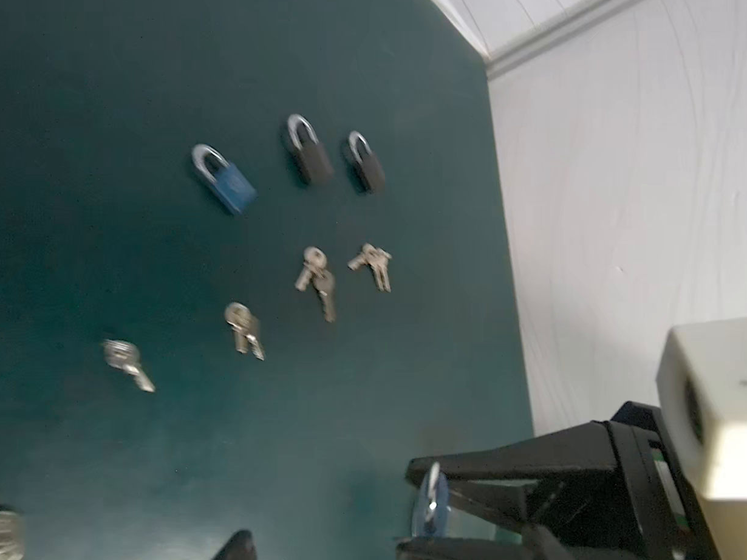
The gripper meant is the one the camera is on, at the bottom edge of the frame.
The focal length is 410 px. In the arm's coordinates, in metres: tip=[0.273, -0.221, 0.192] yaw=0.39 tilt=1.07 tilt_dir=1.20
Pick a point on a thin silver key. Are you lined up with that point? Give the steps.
Thin silver key: pixel (324, 280)
Spot straight below the gripper: (92, 485)
Error right in the image: about 0.146 m
Error up in the image: about 0.138 m
Image right, in the arm's axes = (cos(yaw), sin(yaw)) = (cos(0.39), sin(0.39)) = (0.925, 0.380)
Image up, in the arm's axes = (-sin(yaw), cos(yaw)) = (-0.380, 0.925)
Move = error right * image right + error up * image up = 0.146 * (0.925, 0.380) + 0.138 * (-0.380, 0.925) = (0.083, 0.183) m
New position = tip + move = (0.273, -0.221) + (0.083, 0.183) = (0.356, -0.038) m
Distance to move = sqrt(0.083^2 + 0.183^2) = 0.201 m
Lined up (within 0.02 m)? 0.201 >= 0.02, so no
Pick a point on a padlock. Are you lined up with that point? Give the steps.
Padlock: pixel (231, 186)
Spot straight below the gripper: (92, 485)
Error right in the image: about 0.053 m
Error up in the image: about 0.175 m
Image right, in the arm's axes = (cos(yaw), sin(yaw)) = (cos(0.39), sin(0.39)) = (0.925, 0.380)
Image up, in the arm's axes = (-sin(yaw), cos(yaw)) = (-0.380, 0.925)
Move = error right * image right + error up * image up = 0.053 * (0.925, 0.380) + 0.175 * (-0.380, 0.925) = (-0.017, 0.182) m
New position = tip + move = (0.273, -0.221) + (-0.017, 0.182) = (0.256, -0.039) m
Distance to move = sqrt((-0.017)^2 + 0.182^2) = 0.183 m
Lined up (within 0.02 m)? 0.183 >= 0.02, so no
